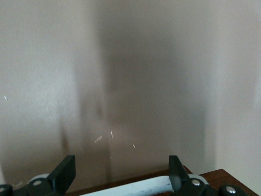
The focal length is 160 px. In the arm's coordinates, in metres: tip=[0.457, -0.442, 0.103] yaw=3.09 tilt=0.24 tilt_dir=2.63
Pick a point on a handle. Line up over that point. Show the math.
Handle: pixel (134, 188)
Where the gripper would land: (111, 124)
Gap right in the picture ≈ 0.011 m
Gap up in the picture ≈ -0.029 m
Picture right, in the arm's axes = (cos(yaw), sin(yaw)) = (cos(3.09), sin(3.09)) = (-0.999, 0.052)
Picture up, in the arm's axes = (-sin(yaw), cos(yaw)) = (-0.052, -0.999)
Move = gap right × picture right + gap up × picture up = 0.011 × (-0.999, 0.052) + (-0.029) × (-0.052, -0.999) = (-0.009, 0.030) m
Goal = tip + move = (0.457, -0.442) + (-0.009, 0.030) = (0.448, -0.412) m
Distance to move = √((-0.009)² + 0.030²) = 0.031 m
Lined up before the move (within 0.02 m)? 0.031 ≥ 0.02, so no
